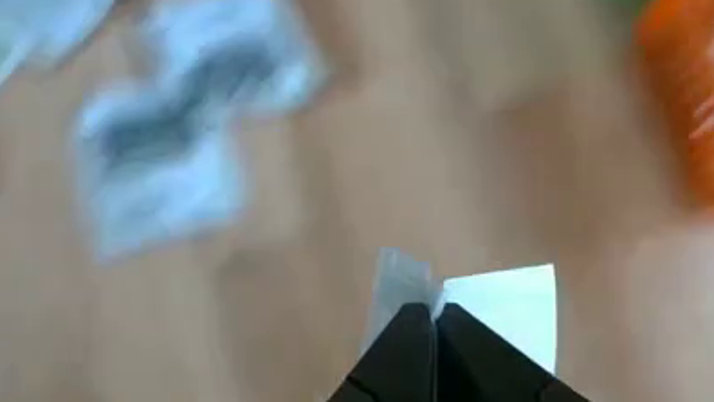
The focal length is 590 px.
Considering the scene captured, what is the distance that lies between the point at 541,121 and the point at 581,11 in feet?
0.187

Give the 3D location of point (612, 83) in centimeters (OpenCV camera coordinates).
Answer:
(11.4, -5.2, 26.0)

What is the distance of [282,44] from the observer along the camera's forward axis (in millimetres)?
236

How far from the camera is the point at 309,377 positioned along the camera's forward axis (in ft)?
0.686

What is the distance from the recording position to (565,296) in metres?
0.236

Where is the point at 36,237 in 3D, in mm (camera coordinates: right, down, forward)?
(-109, 13, 204)

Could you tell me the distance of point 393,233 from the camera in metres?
0.229

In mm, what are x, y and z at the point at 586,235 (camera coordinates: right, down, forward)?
(98, 15, 245)

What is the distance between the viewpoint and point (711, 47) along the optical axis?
227 millimetres

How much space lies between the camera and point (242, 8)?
0.776 ft

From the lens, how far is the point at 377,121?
0.787 feet

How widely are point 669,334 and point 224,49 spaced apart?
218mm

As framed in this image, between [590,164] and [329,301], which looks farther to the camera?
[590,164]

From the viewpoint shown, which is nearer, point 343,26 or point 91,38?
point 91,38

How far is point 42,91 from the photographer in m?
0.216

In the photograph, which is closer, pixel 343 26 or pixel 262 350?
pixel 262 350

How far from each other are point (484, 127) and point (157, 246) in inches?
5.45

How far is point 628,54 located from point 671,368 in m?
0.140

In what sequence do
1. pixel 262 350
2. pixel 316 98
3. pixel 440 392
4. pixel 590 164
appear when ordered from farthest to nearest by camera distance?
pixel 590 164, pixel 316 98, pixel 262 350, pixel 440 392

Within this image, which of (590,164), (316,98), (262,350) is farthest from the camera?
(590,164)

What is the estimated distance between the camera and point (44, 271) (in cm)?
20.2

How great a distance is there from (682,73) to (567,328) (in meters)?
0.113

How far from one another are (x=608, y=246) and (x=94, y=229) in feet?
0.666
